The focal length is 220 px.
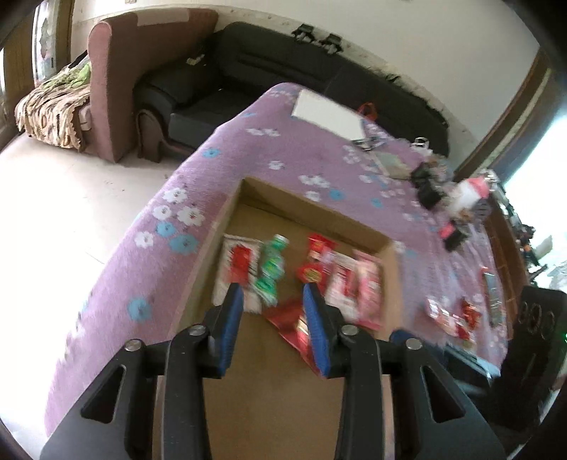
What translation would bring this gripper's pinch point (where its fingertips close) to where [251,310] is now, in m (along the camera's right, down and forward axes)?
(-0.018, 0.031, 0.045)

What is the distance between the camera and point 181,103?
0.884 meters

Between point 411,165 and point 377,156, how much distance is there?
0.160 metres

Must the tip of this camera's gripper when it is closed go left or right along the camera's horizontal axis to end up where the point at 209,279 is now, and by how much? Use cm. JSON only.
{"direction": "left", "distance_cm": 5.6}

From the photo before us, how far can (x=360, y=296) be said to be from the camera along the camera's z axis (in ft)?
0.707

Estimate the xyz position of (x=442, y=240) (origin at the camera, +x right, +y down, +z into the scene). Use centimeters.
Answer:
(35.5, 1.7, 35.7)

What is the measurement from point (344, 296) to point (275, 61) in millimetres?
1401

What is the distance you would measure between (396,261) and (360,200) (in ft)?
0.415

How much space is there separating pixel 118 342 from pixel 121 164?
1347mm

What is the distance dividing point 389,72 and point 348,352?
174.0cm

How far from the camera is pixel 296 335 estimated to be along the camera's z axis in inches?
6.82

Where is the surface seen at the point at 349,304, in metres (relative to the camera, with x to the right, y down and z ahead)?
(0.077, 0.073, 0.205)

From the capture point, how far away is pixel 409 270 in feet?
0.937

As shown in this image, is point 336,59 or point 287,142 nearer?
point 287,142

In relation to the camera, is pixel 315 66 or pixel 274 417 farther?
pixel 315 66

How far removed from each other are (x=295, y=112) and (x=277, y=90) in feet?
0.383

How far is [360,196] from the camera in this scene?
333mm

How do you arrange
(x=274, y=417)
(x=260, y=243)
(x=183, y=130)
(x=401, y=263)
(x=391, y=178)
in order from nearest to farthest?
1. (x=274, y=417)
2. (x=260, y=243)
3. (x=401, y=263)
4. (x=391, y=178)
5. (x=183, y=130)

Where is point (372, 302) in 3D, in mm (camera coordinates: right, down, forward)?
(109, 76, 213)

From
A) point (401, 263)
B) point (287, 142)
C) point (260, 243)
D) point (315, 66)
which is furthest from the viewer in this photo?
point (315, 66)

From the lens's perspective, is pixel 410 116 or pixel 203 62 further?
pixel 410 116

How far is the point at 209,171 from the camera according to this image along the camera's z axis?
0.248 meters

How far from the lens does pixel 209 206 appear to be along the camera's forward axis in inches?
8.73

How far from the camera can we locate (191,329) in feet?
0.249

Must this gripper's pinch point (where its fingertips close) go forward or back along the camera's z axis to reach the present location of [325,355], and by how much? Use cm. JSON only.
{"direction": "back", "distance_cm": 6.4}

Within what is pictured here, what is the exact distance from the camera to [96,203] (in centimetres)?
89.2

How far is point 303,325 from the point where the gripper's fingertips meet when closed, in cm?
6.8
